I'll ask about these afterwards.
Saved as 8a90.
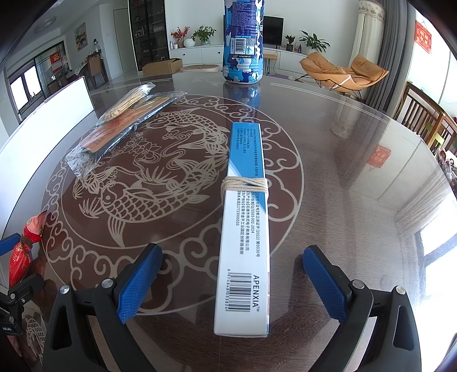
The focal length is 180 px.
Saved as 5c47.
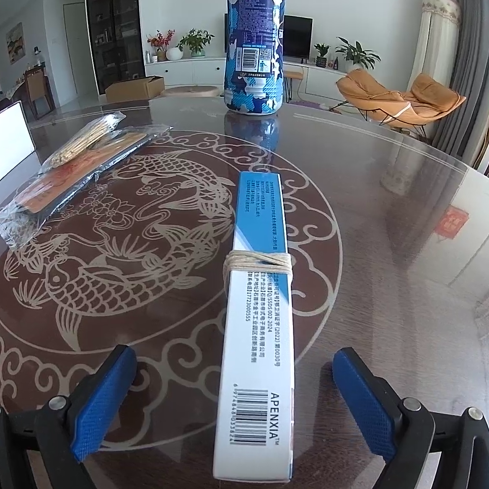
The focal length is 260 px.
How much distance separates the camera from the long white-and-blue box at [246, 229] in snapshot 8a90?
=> Roughly 0.082m.
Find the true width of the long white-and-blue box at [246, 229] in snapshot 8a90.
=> Roughly 0.022m.
